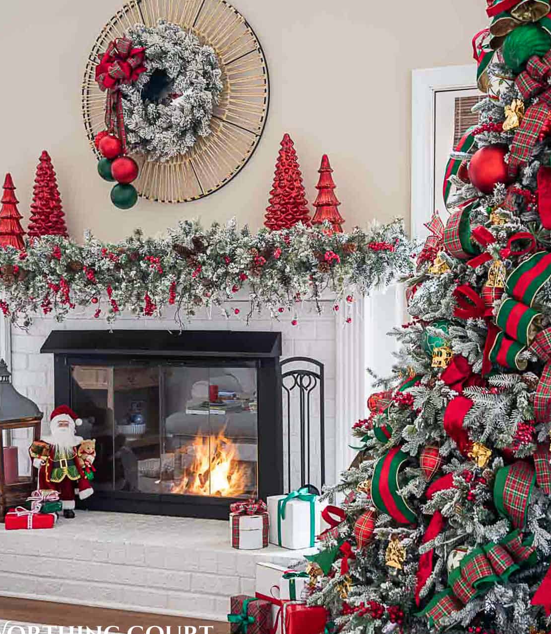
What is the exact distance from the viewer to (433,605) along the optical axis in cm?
172

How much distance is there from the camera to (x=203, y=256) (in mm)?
3331

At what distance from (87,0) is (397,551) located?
2.98 meters

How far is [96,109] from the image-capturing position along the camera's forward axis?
3.82 m

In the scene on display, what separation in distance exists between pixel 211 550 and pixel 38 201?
170 centimetres

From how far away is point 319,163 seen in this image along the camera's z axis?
3491 millimetres

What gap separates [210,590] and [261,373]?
35.8 inches

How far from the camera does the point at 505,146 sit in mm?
1804

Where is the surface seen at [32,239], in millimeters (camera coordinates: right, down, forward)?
(-1072, -340, 3745)

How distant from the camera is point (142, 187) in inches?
149

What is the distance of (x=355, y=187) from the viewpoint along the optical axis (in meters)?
3.46

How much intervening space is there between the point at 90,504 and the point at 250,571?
38.8 inches

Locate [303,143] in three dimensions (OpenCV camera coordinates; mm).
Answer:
(114, -717, 3518)

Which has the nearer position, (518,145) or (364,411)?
(518,145)

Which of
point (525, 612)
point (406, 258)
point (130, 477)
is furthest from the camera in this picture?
point (130, 477)

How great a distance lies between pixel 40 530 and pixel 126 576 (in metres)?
0.45

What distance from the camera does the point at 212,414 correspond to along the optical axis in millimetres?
3759

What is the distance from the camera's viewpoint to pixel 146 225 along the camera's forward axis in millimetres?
3782

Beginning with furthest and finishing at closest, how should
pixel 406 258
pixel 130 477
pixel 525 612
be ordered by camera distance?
1. pixel 130 477
2. pixel 406 258
3. pixel 525 612

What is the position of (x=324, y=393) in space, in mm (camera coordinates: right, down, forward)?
(211, 324, 3613)

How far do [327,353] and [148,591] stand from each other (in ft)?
4.01

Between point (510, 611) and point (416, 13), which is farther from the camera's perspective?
point (416, 13)

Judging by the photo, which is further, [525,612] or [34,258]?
[34,258]
